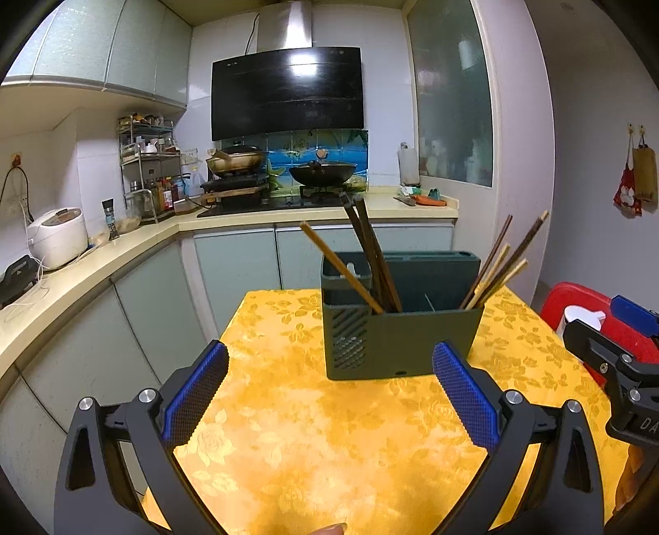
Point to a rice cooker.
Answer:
(58, 237)

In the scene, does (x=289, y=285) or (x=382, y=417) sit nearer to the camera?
(x=382, y=417)

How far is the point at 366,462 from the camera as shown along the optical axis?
0.711 ft

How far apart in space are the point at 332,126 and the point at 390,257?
1.167 m

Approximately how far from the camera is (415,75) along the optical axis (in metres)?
1.114

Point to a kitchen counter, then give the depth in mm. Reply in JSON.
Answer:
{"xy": [124, 247], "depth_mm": 664}

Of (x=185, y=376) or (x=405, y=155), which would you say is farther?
(x=405, y=155)

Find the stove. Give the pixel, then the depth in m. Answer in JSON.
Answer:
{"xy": [280, 203], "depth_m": 1.111}

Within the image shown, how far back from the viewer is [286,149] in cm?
134.7

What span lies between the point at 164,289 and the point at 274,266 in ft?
1.555

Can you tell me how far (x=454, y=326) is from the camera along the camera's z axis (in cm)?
29.1

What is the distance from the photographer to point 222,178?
107.4 centimetres

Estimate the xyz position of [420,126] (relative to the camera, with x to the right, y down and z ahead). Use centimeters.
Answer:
(53.7, -85.7, 123.5)

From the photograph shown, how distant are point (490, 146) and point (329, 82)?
35.97 inches

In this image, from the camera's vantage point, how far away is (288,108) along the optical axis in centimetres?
113.5

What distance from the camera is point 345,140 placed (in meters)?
1.335

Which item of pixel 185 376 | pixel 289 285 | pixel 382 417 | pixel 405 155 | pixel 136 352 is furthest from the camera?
pixel 405 155

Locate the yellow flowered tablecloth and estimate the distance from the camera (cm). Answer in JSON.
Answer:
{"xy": [330, 432], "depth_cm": 25.7}

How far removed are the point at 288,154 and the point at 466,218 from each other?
3.384 ft

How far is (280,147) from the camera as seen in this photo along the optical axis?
134.0 cm

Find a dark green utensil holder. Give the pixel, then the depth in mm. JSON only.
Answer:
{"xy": [396, 333], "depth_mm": 297}

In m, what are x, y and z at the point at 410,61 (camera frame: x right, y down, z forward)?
(0.504, -1.315, 1.104)
